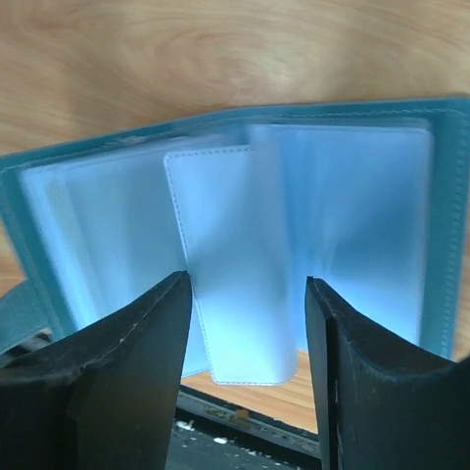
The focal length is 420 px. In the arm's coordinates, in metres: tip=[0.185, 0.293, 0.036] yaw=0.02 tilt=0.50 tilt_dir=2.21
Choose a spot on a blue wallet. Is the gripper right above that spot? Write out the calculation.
Blue wallet: pixel (262, 196)
Spot straight below the gripper: (246, 283)
Offset right in the image ≈ 0.007 m
Offset up in the image ≈ 0.034 m
Image right, in the arm's axes = (cos(yaw), sin(yaw)) = (cos(0.02), sin(0.02)) = (1.000, 0.020)
Image up, in the arm's axes = (-sin(yaw), cos(yaw)) = (-0.020, 1.000)
Move = offset right × image right + offset up × image up = 0.007 × (1.000, 0.020) + 0.034 × (-0.020, 1.000) = (0.006, 0.034) m
Goal = tip + move = (0.185, 0.293) + (0.006, 0.034) = (0.191, 0.327) m
Distance to move = √(0.006² + 0.034²) = 0.035 m
Lined up (within 0.02 m)? 0.035 ≥ 0.02, so no
